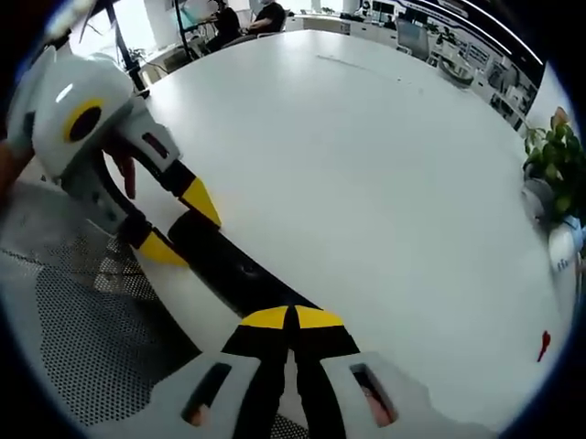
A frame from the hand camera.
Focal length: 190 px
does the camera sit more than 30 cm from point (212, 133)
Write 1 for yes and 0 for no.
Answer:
0
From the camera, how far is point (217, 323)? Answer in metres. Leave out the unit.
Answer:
0.134
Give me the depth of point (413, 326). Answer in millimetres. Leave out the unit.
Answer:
123
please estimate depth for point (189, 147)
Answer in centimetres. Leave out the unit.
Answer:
23.1
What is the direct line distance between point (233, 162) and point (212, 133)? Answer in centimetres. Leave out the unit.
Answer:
7.9
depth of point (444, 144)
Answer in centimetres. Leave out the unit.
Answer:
22.3
